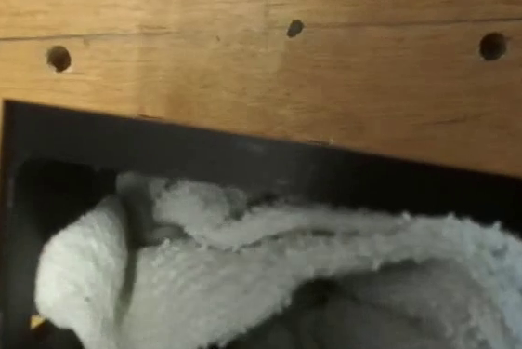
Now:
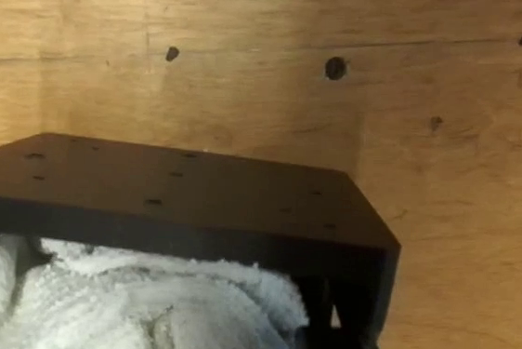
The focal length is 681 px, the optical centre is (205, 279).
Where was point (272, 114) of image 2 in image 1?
[412, 100]
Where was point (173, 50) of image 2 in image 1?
[296, 24]
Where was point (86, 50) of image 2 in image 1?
[194, 24]
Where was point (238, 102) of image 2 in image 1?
[371, 86]
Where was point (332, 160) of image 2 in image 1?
[482, 157]
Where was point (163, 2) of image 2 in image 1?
out of view
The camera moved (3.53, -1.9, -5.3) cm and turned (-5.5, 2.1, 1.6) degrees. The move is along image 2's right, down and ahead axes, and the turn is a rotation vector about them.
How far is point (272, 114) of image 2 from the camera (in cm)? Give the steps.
Same point in image 1: (412, 100)
Lens distortion: small
With the camera's turn undone = (412, 100) rotated by (5.5, -2.1, -1.6) degrees = (385, 25)
Shift in x = 385 - 272 = 113 px
Pixels from centre = 385 - 205 = 180 px
Depth = (focal length · move right - pixels from centre · move ahead) / shift = (681 · 3.53 - 180 · (-5.3)) / 113 = (2403.93 - (-954)) / 113 = 3357.93 / 113 = 29.7 cm
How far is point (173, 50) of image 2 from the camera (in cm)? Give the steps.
Same point in image 1: (296, 24)
Lens distortion: small
With the camera's turn undone = (296, 24) rotated by (5.5, -2.1, -1.6) degrees = (266, -55)
Shift in y = -55 - 50 = -105 px
Pixels from centre = -55 - 279 = -334 px
Depth = (focal length · move down - pixels from centre · move ahead) / shift = (681 · (-1.9) - (-334) · (-5.3)) / (-105) = (-1293.9 - 1770.2) / (-105) = -3064.1 / (-105) = 29.2 cm
